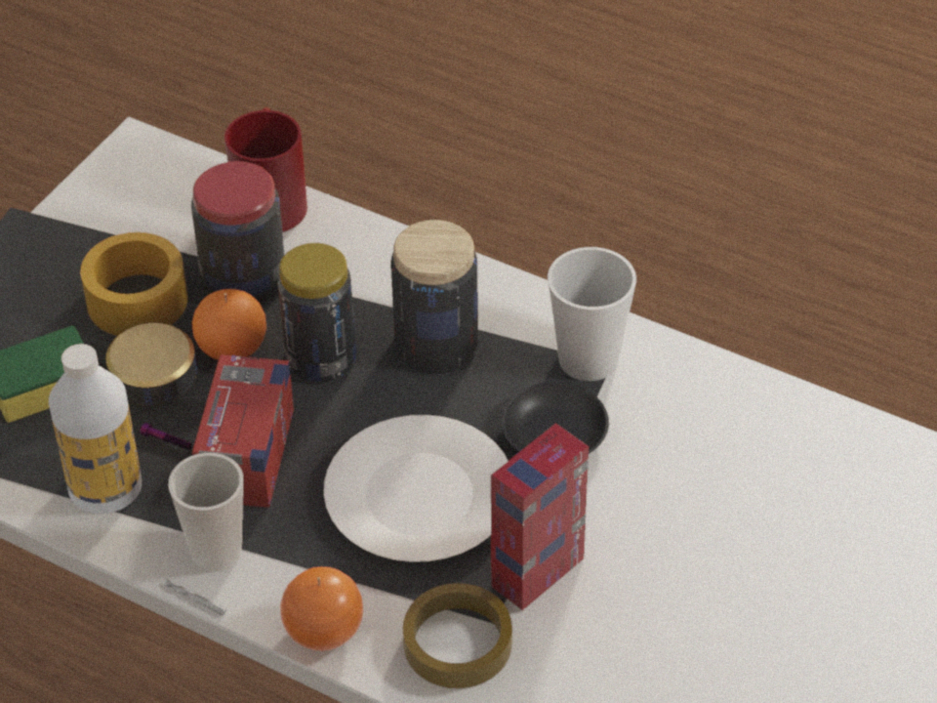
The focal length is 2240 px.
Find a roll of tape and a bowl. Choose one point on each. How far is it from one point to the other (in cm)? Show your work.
Roll of tape: pixel (126, 263), depth ≈ 226.7 cm
Bowl: pixel (551, 409), depth ≈ 214.3 cm
Difference across the image ≈ 45.1 cm
Depth difference = 226.7 - 214.3 = 12.4 cm
Straight-line distance = √(difference across the image² + depth difference²) = √(45.1² + 12.4²) = 46.8 cm
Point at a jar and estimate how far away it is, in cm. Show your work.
Location: (434, 295)
Edge pixels: (434, 220), (434, 370)
Apparent size = 370 - 220 = 150 px
Actual size ≈ 14.9 cm
Depth = focal length · actual size / apparent size = 2240 · 14.9 / 150 = 222.5 cm
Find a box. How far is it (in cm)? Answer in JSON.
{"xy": [538, 516], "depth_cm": 190.8}
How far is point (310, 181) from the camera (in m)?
3.60
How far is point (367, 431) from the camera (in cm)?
211.3
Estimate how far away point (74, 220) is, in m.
2.34
